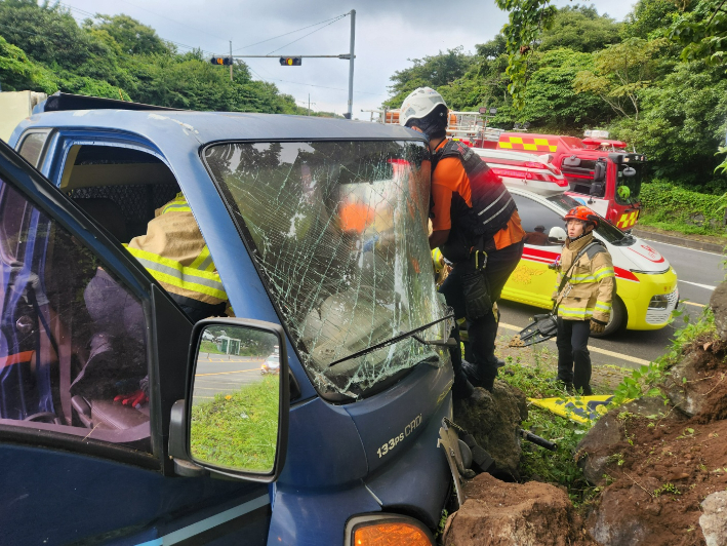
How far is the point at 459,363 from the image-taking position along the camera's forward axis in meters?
2.36

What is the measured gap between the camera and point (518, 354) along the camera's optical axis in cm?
560

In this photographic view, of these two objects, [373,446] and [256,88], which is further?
[256,88]

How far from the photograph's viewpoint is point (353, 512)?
3.91 ft

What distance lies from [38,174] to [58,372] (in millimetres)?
396

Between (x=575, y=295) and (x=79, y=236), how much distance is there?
4.36 meters

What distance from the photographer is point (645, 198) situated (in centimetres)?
1745

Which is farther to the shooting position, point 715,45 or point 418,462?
point 715,45

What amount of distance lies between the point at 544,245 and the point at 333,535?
5.75 metres

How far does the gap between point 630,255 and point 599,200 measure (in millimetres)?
3280

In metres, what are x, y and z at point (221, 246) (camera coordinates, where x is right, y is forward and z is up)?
(-0.35, 1.23, 0.06)

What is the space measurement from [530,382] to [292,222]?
3589 millimetres

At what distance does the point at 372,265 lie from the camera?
1616mm

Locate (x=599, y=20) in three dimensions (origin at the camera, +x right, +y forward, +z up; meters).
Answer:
(14.75, 31.28, 15.81)

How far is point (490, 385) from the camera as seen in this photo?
10.5 feet

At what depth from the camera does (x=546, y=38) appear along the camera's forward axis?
3114cm

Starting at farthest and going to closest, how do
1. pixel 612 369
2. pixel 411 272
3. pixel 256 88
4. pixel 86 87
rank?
pixel 256 88 → pixel 86 87 → pixel 612 369 → pixel 411 272

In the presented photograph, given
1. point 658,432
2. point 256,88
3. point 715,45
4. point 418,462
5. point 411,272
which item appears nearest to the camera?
point 418,462

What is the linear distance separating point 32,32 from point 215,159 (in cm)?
3499

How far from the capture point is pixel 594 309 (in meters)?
4.43

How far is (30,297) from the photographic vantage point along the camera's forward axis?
3.30 ft

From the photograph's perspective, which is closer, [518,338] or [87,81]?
[518,338]

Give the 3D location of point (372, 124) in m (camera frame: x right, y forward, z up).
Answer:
(0.04, 2.00, 0.59)
